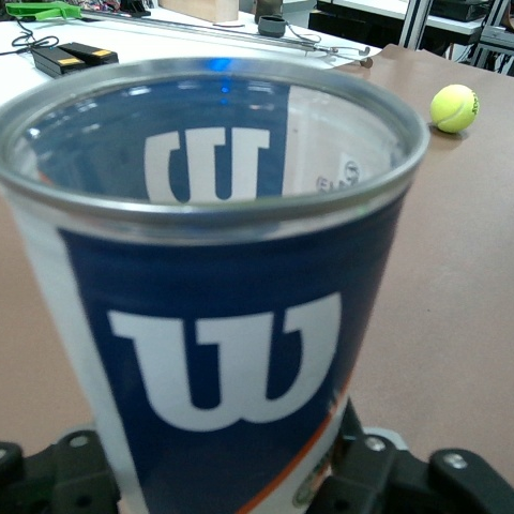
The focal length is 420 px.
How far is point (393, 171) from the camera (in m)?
0.066
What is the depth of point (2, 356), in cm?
27.5
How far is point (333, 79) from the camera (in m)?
0.104
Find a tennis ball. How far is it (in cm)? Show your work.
Pixel: (455, 104)
Opposite edges: (431, 108), (478, 108)
Size in the image = 478 - 431 = 47 px
True size ~ 6.8 cm
Distance = focal length * true size / size in the image = 420 * 6.8 / 47 = 60.8 cm
